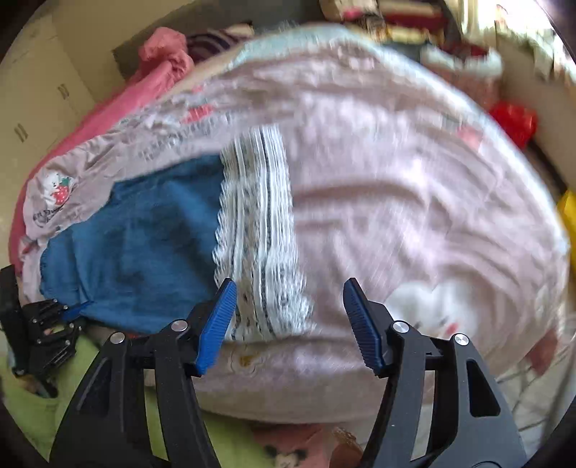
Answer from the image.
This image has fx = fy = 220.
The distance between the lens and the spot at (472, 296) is 0.120 metres.
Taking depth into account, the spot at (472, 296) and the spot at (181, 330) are 0.189 metres apart.
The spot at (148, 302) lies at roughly 0.179 metres from the camera.
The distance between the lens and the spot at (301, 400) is 0.127 metres.
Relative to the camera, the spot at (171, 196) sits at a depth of 0.232 metres.
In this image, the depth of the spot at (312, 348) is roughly 0.142 metres.
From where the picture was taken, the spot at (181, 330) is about 0.069 metres away.
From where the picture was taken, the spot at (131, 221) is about 0.232 metres away.
